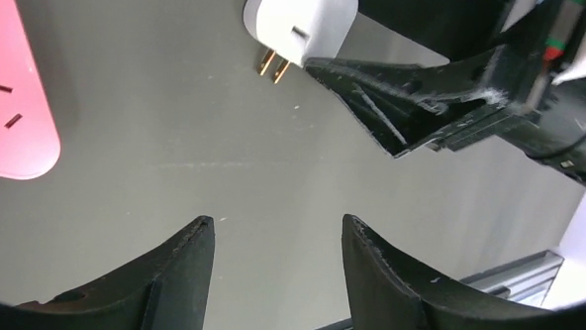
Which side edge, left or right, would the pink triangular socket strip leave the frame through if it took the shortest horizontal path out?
left
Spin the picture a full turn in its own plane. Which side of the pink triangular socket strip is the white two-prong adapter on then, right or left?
right
